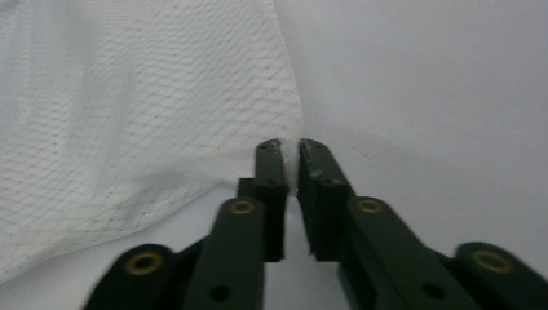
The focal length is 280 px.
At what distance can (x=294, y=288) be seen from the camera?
4.52 inches

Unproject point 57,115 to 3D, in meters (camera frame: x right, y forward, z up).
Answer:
(-0.148, 0.192, 0.027)

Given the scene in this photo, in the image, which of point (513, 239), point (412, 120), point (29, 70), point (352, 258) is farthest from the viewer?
point (29, 70)

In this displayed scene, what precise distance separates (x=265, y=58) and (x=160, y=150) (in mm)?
70

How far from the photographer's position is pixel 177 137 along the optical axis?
0.139 metres

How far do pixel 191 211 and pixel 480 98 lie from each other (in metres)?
0.136

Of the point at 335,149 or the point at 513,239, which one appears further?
the point at 335,149

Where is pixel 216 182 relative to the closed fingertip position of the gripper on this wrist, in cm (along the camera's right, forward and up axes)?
(-3.5, 1.5, -0.6)

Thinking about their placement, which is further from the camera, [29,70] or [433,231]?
[29,70]

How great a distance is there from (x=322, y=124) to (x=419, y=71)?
0.051 meters

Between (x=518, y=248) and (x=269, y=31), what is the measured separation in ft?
0.477

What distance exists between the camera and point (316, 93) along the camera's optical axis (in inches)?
5.69

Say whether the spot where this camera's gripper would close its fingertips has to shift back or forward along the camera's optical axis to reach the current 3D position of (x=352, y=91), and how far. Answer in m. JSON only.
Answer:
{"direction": "forward", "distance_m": 0.026}

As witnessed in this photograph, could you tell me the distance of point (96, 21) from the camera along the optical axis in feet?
0.703

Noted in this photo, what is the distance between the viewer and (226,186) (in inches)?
4.98

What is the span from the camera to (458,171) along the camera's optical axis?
0.368 ft

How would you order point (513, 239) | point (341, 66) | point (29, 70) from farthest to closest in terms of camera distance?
point (29, 70) → point (341, 66) → point (513, 239)

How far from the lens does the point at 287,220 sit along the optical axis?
0.381ft

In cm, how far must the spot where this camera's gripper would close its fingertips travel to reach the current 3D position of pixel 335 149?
2.9

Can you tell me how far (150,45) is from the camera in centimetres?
18.5

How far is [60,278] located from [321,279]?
138 mm

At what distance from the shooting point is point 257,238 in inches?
2.38

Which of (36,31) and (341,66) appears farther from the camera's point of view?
(36,31)

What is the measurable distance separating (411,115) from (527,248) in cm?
6.4

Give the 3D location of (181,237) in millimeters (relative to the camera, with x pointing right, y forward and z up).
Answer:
(-41, 126, -37)

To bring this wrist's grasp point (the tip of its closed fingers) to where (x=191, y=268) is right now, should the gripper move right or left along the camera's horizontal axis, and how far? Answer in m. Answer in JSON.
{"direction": "left", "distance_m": 0.027}

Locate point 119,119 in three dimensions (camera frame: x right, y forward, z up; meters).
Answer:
(-0.091, 0.165, 0.021)
